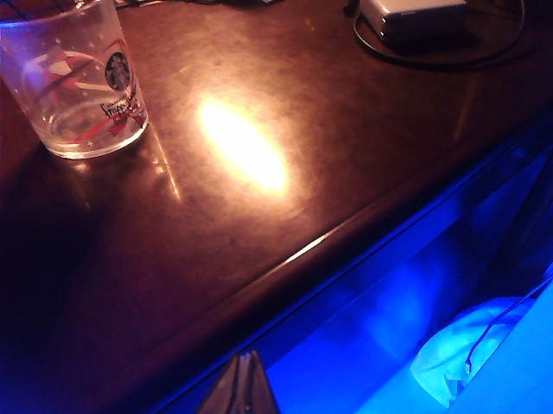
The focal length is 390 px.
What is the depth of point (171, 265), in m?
0.200
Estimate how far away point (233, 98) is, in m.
0.315
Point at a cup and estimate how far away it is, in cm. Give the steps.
Location: (66, 68)
Edges: (50, 17), (93, 156)
Size in pixels = sqrt((93 - 50)^2 + (156 - 17)^2) = 145 px
Real size ≈ 8.8 cm
Distance from the camera = focal length * real size / size in pixels = 390 * 8.8 / 145 = 23.7 cm
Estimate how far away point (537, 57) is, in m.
0.338
